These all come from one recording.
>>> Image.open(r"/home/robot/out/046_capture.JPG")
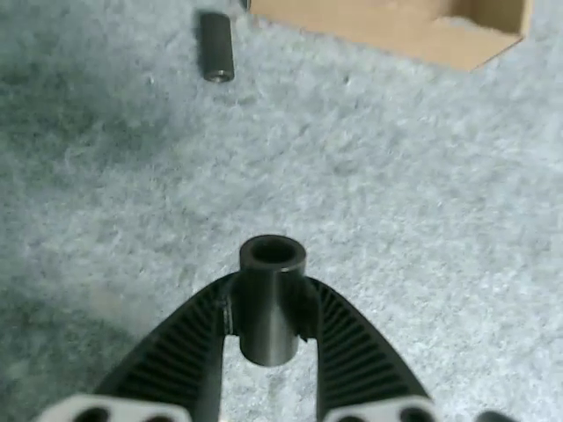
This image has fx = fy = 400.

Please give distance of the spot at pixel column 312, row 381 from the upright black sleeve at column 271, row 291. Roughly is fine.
Around 155 mm, point to point.
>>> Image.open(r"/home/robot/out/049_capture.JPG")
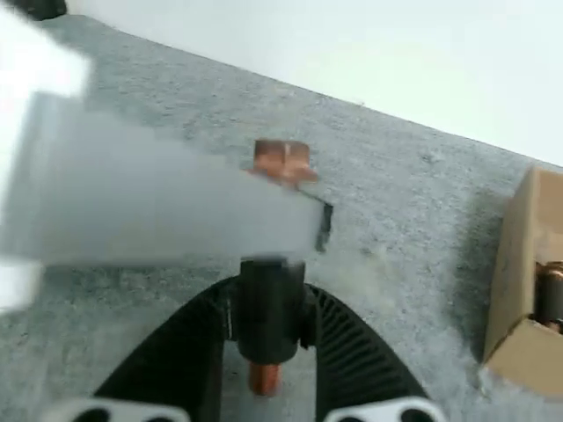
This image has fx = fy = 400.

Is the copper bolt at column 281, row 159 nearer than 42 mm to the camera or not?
nope
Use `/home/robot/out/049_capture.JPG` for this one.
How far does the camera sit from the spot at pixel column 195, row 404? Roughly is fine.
Somewhere near 78 mm.
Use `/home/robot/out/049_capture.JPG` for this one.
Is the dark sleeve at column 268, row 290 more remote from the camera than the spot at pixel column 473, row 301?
nope
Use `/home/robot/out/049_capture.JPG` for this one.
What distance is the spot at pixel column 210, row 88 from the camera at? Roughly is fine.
The depth is 517 mm.
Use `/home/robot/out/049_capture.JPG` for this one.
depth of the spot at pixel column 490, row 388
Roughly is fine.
Around 215 mm.
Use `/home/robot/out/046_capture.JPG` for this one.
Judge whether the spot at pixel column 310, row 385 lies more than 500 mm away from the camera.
nope
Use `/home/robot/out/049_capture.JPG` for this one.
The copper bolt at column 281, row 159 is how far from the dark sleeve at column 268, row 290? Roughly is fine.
About 37 mm.
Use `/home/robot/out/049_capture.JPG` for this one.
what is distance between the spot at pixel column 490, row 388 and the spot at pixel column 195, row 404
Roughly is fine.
194 mm
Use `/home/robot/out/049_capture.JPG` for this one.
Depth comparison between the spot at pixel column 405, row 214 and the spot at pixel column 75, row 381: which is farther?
I think the spot at pixel column 405, row 214.
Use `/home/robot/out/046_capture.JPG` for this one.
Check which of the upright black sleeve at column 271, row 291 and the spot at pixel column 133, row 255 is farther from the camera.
That's the spot at pixel column 133, row 255.
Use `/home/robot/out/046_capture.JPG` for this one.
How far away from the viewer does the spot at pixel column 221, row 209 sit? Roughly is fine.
The spot at pixel column 221, row 209 sits about 234 mm away.
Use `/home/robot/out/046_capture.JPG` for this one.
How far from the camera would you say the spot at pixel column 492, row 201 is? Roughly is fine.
Roughly 267 mm.
